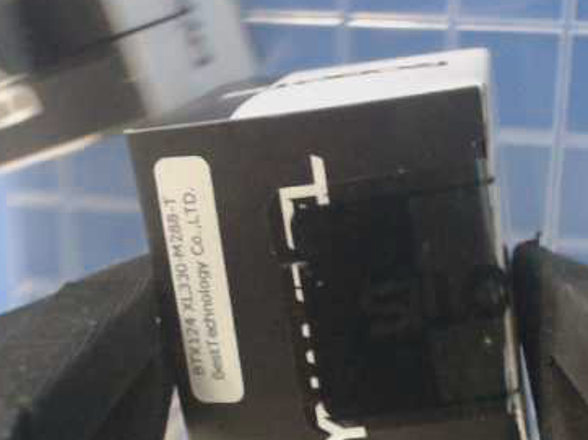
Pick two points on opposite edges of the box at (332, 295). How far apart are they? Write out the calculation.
Real size: about 4.0 cm
Endpoints: (163, 314), (506, 276)
Apparent size = sqrt((506 - 163)^2 + (314 - 276)^2) = 345 px
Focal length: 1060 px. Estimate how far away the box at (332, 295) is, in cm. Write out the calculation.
Depth = focal length * real size / apparent size = 1060 * 4.0 / 345 = 12.3 cm
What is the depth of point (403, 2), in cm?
21.4
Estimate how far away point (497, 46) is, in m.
0.212
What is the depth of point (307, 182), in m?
0.119
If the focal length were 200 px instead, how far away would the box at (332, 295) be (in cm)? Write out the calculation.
Depth = focal length * real size / apparent size = 200 * 4.0 / 345 = 2.3 cm
